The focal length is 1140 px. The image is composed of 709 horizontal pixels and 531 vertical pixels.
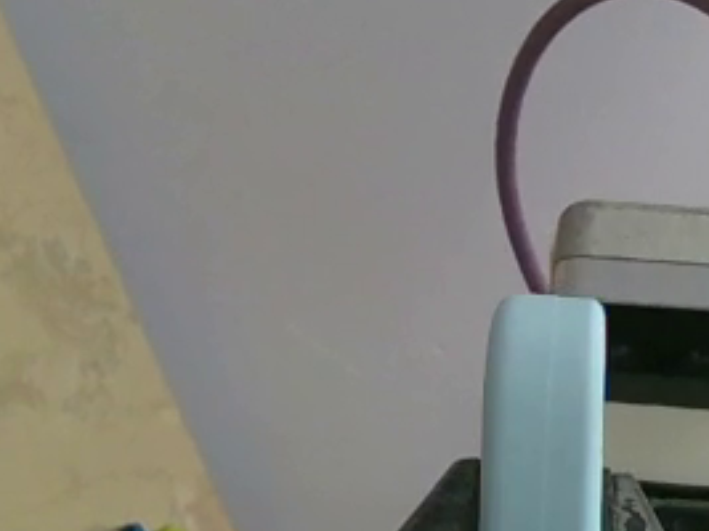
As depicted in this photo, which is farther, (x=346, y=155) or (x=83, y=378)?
(x=346, y=155)

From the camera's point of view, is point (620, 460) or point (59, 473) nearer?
point (620, 460)

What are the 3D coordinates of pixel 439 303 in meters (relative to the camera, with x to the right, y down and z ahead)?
(0.061, 0.027, 0.799)

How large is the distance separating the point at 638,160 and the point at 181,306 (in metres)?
0.336

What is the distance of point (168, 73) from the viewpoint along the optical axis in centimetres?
83.5

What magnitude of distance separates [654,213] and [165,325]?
674 millimetres

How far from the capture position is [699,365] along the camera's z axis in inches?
8.22

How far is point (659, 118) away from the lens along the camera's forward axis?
746 mm

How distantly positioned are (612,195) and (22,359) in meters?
0.374

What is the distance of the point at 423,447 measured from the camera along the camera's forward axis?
0.811m

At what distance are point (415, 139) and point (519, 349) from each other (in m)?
0.687

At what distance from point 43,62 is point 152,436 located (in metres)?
0.275

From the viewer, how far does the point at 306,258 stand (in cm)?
82.0

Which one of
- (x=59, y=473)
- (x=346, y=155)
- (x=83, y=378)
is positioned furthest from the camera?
(x=346, y=155)

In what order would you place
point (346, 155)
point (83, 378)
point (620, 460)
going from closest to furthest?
point (620, 460)
point (83, 378)
point (346, 155)

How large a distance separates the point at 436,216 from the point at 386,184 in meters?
0.041

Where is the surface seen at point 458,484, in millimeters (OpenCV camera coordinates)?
(12, 26, 134)

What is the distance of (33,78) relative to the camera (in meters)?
0.861

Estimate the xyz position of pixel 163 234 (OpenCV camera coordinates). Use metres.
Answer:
(-0.127, -0.021, 0.846)

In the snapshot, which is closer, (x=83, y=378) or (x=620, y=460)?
(x=620, y=460)

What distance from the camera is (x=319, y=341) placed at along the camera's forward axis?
2.701 ft

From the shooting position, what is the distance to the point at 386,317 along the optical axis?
0.810 meters

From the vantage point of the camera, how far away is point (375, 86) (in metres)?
0.798
